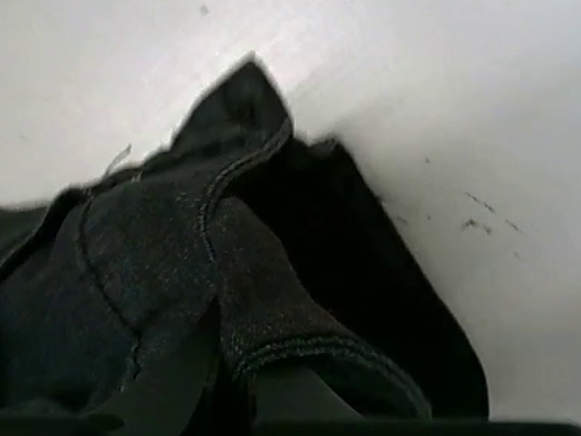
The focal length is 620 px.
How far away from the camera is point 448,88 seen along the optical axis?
0.304 metres

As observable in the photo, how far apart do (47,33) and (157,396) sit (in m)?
0.307

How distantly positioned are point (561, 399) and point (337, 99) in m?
0.187

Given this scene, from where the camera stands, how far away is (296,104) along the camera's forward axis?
1.041 feet

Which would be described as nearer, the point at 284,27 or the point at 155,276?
the point at 155,276

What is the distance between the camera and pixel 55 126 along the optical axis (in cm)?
34.2

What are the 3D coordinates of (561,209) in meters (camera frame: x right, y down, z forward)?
(0.130, -0.004, 0.299)

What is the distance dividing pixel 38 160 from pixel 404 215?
20.6 centimetres

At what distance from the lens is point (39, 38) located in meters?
0.340

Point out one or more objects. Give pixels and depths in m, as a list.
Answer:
- trousers [160,248]: 0.168 m

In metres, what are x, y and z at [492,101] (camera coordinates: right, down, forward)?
(0.097, -0.056, 0.301)

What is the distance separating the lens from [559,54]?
294 millimetres

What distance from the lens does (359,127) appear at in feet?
1.026

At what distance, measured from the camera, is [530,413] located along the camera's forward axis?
30.9 centimetres

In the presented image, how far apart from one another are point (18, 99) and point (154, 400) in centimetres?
30.9

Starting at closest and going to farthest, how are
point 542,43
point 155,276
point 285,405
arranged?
point 285,405 < point 155,276 < point 542,43

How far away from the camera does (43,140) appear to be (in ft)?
1.129

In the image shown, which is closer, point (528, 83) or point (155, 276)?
point (155, 276)
